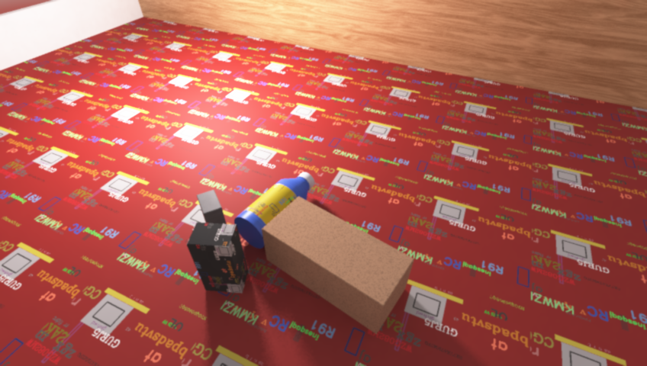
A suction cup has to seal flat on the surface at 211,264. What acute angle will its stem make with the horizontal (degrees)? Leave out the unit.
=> 0
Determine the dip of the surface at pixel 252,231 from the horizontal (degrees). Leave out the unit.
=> 89
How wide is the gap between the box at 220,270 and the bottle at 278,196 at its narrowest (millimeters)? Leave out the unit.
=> 37
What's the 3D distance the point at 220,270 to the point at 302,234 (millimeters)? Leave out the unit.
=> 111
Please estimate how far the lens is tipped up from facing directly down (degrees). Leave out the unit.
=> 48
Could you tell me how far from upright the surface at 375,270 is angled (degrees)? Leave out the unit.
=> 90
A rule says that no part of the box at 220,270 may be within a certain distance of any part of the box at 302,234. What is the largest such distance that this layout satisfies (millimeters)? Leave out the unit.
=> 31
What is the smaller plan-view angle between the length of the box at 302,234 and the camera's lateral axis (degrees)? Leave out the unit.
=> 36
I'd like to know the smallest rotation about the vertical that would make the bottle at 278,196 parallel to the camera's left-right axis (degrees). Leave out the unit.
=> 55
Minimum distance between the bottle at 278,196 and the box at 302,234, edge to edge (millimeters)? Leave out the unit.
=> 8
